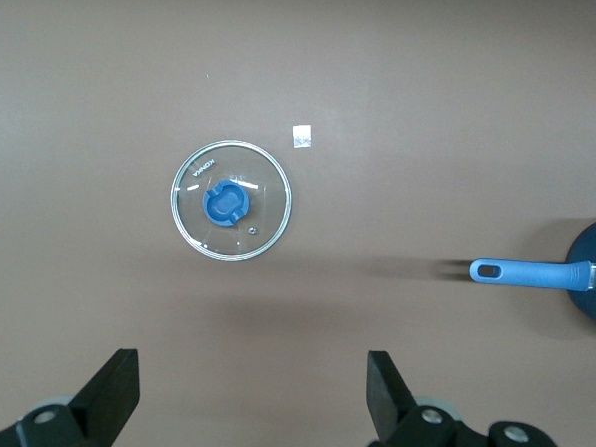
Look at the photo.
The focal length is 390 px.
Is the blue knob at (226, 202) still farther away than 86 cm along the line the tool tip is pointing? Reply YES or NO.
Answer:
NO
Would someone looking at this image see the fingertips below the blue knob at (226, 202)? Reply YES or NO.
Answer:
YES
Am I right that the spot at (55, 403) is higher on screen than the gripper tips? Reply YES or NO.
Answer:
NO
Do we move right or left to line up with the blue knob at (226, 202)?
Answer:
left
